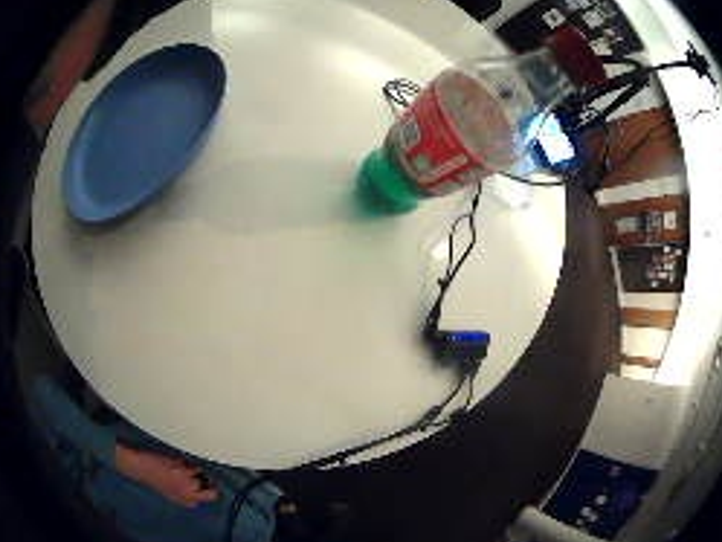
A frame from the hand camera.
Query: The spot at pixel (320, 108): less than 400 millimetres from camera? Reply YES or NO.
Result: YES.
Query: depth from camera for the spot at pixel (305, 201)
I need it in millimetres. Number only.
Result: 205
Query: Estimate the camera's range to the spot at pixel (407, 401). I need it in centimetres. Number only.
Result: 23.7
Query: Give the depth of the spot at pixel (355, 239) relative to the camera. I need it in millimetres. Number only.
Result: 222
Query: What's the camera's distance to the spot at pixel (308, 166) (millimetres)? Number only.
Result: 208
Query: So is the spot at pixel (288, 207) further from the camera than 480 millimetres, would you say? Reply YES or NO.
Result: NO.
